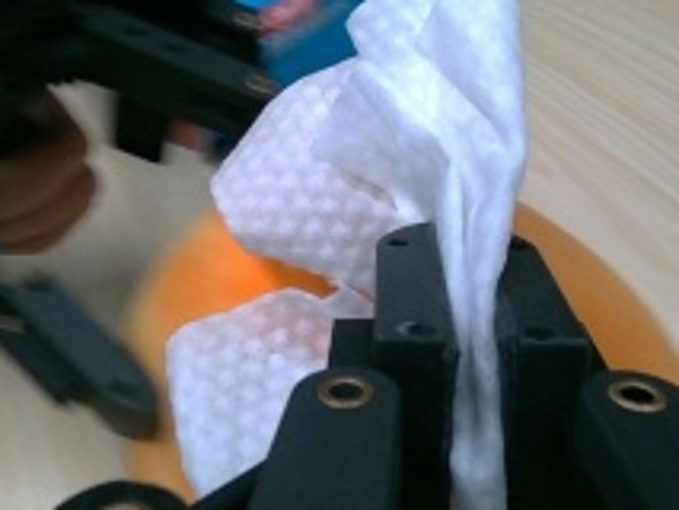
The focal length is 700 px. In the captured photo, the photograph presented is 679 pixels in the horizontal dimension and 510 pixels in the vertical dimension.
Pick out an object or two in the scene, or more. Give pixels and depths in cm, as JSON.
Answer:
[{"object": "white wipe", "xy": [409, 151], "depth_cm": 10.6}]

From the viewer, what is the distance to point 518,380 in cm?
7.4

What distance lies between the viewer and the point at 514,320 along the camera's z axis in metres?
0.078

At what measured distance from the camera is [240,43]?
0.694 feet

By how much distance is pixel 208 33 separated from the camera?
0.692ft

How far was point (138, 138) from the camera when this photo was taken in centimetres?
22.4

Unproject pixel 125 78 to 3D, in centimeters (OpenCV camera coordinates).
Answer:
(-6.0, -5.0, 19.6)

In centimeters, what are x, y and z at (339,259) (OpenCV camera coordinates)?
(0.0, 0.1, 11.8)

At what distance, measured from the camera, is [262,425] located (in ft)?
0.364

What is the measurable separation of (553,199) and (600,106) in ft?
0.239

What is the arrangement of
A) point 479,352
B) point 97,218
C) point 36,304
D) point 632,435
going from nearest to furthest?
point 632,435 < point 479,352 < point 36,304 < point 97,218

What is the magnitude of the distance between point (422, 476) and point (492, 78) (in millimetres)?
59

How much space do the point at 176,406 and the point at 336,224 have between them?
1.59 inches

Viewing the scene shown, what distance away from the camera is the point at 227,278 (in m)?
0.132

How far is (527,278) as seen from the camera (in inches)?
3.44

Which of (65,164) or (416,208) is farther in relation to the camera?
(65,164)

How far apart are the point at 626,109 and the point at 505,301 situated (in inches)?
11.13

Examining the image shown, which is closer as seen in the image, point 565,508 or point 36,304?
point 565,508
